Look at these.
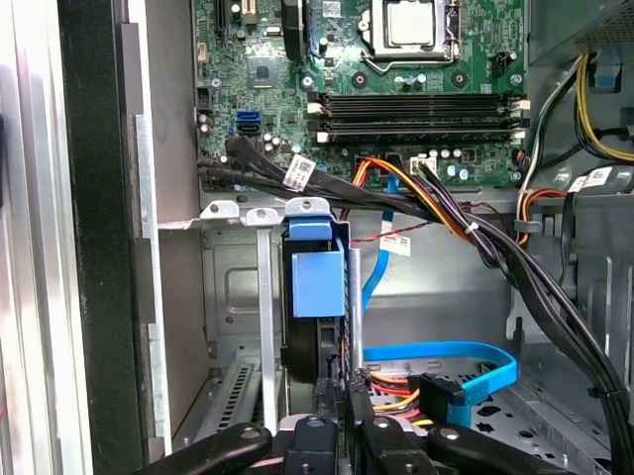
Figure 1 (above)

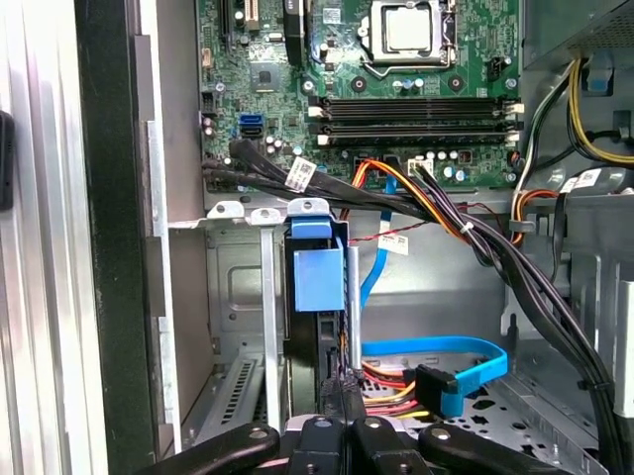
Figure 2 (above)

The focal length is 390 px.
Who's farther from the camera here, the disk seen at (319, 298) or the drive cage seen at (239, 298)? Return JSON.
{"result": "drive cage"}
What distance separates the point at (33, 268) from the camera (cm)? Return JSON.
{"result_cm": 31.9}
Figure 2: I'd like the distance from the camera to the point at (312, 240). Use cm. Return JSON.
{"result_cm": 16.6}
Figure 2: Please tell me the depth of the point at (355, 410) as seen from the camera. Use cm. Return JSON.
{"result_cm": 13.6}
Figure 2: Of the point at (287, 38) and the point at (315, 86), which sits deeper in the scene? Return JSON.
{"result": "point at (315, 86)"}
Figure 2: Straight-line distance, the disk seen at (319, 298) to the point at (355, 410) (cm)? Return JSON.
{"result_cm": 4.8}
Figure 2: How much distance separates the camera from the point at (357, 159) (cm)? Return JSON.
{"result_cm": 28.0}
